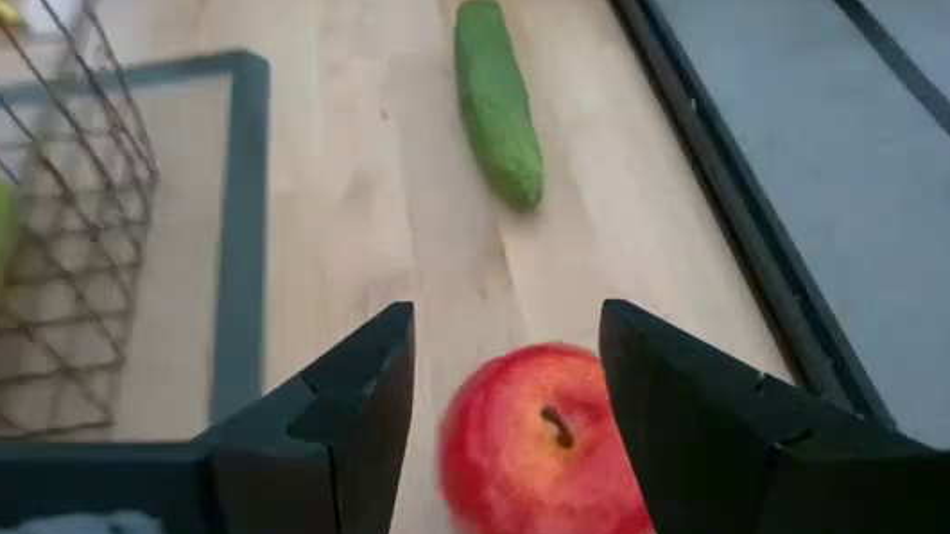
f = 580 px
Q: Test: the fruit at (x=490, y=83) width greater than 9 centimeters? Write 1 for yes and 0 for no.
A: 0
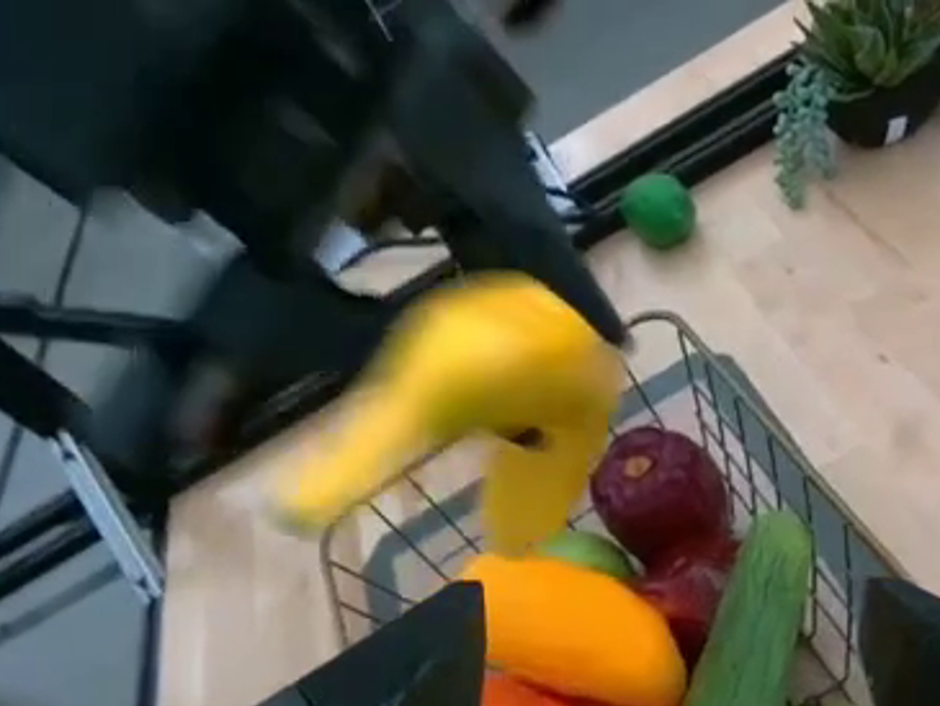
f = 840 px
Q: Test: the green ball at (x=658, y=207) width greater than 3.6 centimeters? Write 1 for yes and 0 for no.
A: 1
